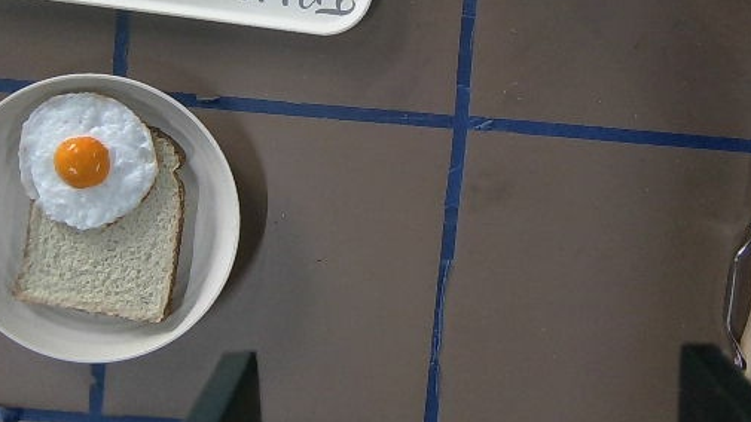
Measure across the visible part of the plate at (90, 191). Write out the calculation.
Real span ≈ 19.5 cm
Edges: (90, 75), (90, 361)
Span in pixels = 361 − 75 = 286 px
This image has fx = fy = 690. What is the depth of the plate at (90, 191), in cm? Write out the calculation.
Distance = focal length × real span / span in pixels = 690 × 19.5 / 286 = 47.0 cm
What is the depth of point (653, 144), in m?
0.503
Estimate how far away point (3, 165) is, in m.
0.475
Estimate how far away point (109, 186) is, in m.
0.461
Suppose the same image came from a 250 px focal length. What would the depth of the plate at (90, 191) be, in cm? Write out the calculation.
Distance = focal length × real span / span in pixels = 250 × 19.5 / 286 = 17.0 cm
